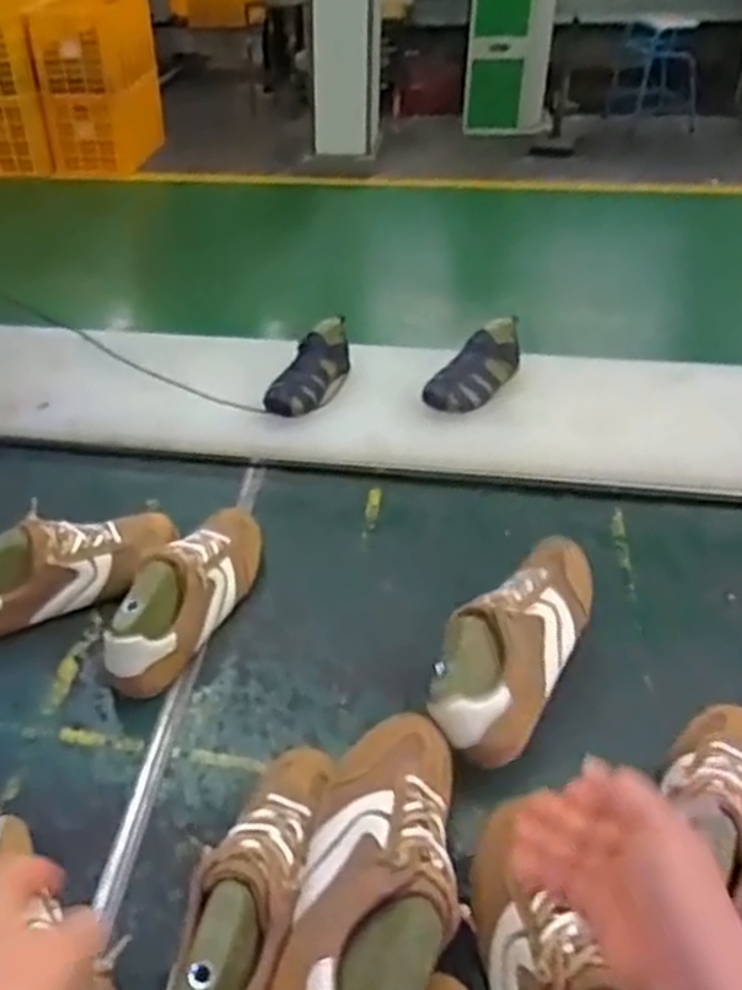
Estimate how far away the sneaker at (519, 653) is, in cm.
76.6
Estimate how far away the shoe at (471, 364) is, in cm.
109.8
